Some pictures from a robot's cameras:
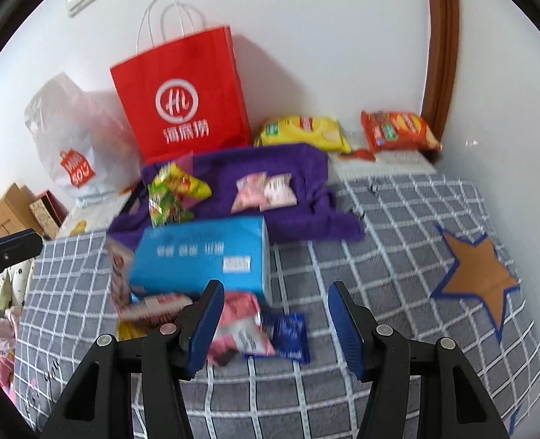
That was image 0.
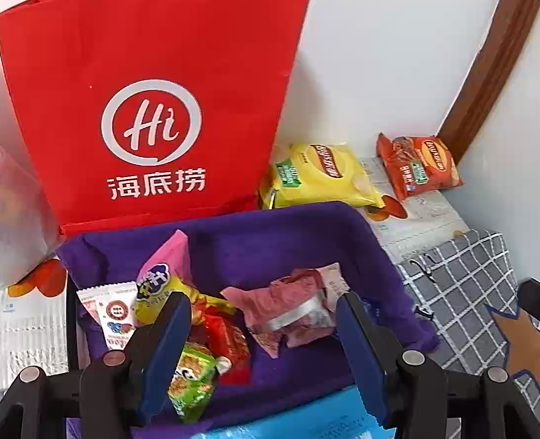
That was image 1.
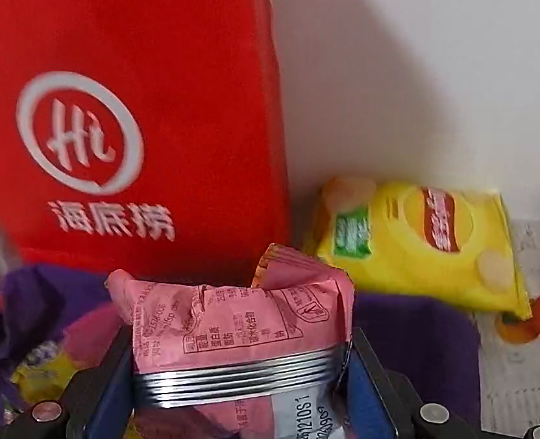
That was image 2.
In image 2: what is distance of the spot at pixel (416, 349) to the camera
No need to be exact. about 24 centimetres
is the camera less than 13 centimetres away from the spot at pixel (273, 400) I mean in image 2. yep
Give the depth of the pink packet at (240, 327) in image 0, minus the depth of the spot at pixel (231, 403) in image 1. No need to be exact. -6 centimetres
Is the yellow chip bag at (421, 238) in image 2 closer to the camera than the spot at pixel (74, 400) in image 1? nope
